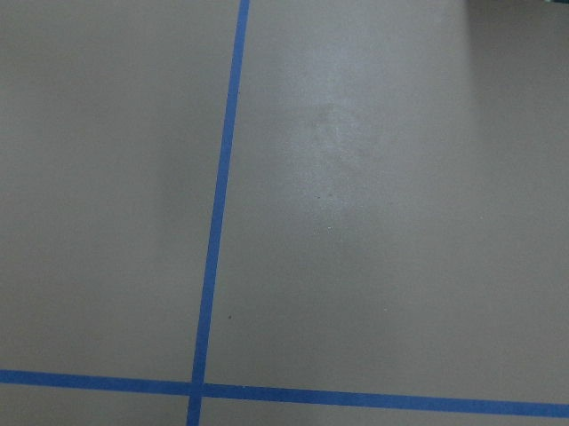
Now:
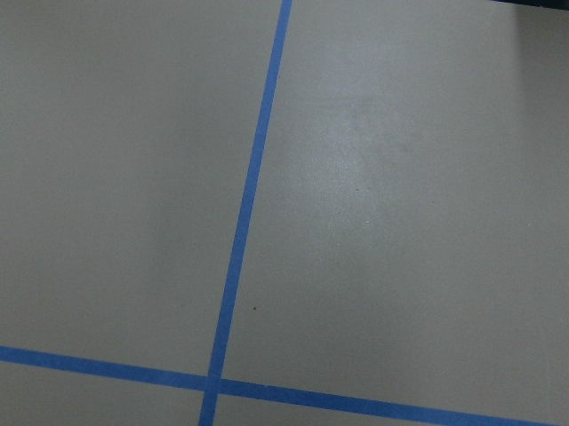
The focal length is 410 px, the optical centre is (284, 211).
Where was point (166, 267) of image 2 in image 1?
[146, 285]
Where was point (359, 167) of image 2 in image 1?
[320, 175]
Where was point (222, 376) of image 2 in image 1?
[205, 381]
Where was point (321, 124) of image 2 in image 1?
[282, 135]
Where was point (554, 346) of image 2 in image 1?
[505, 330]
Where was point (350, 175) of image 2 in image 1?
[312, 183]
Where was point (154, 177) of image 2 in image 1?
[128, 201]
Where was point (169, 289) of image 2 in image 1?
[150, 306]
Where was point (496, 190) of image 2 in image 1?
[450, 186]
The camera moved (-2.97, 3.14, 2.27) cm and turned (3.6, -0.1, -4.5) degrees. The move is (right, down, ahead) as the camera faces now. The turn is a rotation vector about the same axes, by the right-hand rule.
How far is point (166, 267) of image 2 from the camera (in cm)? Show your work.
Match in image 1: (146, 285)
Lens distortion: small
Corrected for the turn = (146, 285) rotated by (-3.6, 0.1, 4.5) degrees = (139, 301)
Disparity in y = 301 - 267 = 34 px
Pixels from centre = 301 - 211 = 90 px
Depth = (focal length * move down - pixels from centre * move ahead) / disparity = (410 * 3.14 - 90 * 2.27) / 34 = (1287.4 - 204.3) / 34 = 1083.1 / 34 = 31.9 cm
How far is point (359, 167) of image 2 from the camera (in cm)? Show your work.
Match in image 1: (320, 175)
Lens distortion: small
Corrected for the turn = (320, 175) rotated by (-3.6, 0.1, 4.5) degrees = (322, 204)
Disparity in x = 322 - 359 = -37 px
Pixels from centre = 322 - 284 = 38 px
Depth = (focal length * move right - pixels from centre * move ahead) / disparity = (410 * (-2.97) - 38 * 2.27) / (-37) = (-1217.7 - 86.26) / (-37) = -1303.96 / (-37) = 35.2 cm
